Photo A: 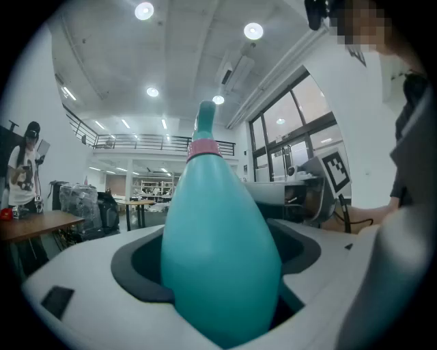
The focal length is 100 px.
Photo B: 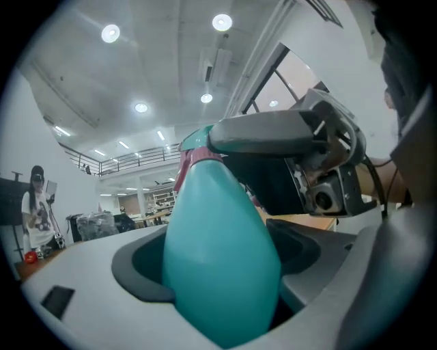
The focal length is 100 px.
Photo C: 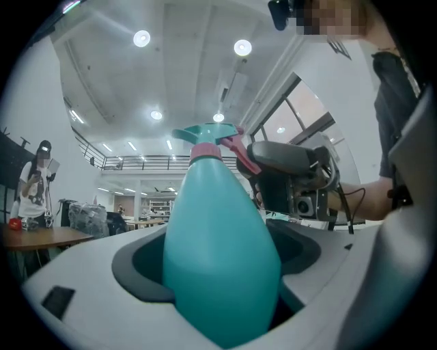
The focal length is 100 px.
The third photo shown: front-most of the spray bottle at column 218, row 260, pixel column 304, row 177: The spray bottle at column 218, row 260.
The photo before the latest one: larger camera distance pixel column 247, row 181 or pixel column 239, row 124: Pixel column 247, row 181.
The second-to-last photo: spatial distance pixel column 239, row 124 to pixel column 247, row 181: 70 mm.
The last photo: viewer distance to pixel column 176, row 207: 61 mm.
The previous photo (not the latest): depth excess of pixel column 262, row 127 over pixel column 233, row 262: 21 mm.
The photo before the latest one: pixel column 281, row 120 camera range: 54 mm.
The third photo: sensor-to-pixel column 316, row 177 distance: 85 mm.
